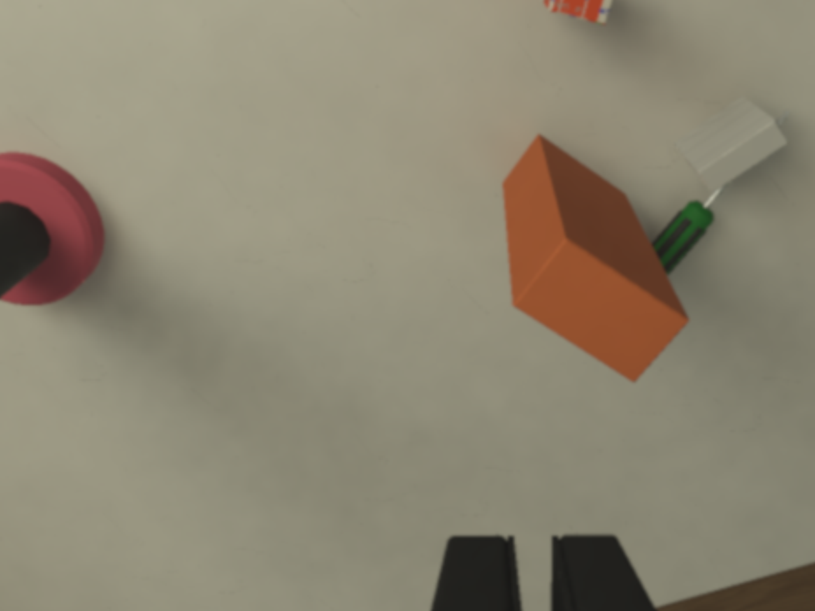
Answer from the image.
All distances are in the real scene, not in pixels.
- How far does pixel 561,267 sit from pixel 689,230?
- Approximately 18cm
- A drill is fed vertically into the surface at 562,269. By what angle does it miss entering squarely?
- Approximately 0 degrees
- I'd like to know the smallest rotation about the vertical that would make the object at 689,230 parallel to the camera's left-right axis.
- Approximately 56 degrees
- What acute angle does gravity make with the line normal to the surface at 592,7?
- Approximately 0 degrees
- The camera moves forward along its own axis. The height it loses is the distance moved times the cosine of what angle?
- Approximately 25 degrees
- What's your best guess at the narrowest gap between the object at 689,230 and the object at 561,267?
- Approximately 3cm
